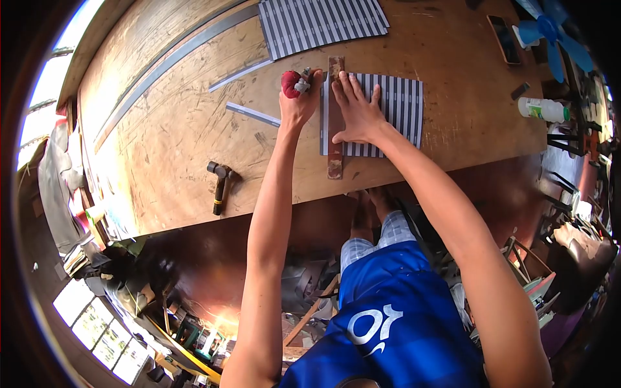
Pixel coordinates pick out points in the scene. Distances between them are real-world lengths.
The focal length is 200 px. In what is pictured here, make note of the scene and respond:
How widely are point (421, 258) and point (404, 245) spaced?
7.2 centimetres

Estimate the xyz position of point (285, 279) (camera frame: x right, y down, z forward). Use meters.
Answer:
(-0.290, 0.687, 1.500)

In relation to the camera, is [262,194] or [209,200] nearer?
[262,194]

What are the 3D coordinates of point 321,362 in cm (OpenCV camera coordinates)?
(0.0, 21.0, 18.3)

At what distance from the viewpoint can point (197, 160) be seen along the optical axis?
1.658ft

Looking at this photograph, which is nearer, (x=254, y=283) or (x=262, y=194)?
(x=254, y=283)

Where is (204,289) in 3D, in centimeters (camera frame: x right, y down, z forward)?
(-140.8, 113.6, 188.7)

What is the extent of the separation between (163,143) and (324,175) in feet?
1.75

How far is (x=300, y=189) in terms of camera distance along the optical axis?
1.680ft

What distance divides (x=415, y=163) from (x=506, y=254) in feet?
7.54

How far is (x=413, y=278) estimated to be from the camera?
36.9cm

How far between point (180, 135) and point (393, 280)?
0.70 meters

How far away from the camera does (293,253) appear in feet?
4.84

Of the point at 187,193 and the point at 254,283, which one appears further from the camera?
the point at 187,193

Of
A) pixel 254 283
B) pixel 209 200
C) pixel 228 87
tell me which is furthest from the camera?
pixel 209 200

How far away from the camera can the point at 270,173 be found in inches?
13.04

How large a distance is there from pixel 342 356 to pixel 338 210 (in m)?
1.15

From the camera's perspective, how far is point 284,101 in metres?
0.34

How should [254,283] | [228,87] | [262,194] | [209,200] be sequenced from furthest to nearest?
[209,200], [228,87], [262,194], [254,283]

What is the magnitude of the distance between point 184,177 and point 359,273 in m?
0.61

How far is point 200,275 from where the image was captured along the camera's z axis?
5.913 feet

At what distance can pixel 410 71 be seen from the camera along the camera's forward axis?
1.251 ft

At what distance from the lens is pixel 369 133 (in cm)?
34.7
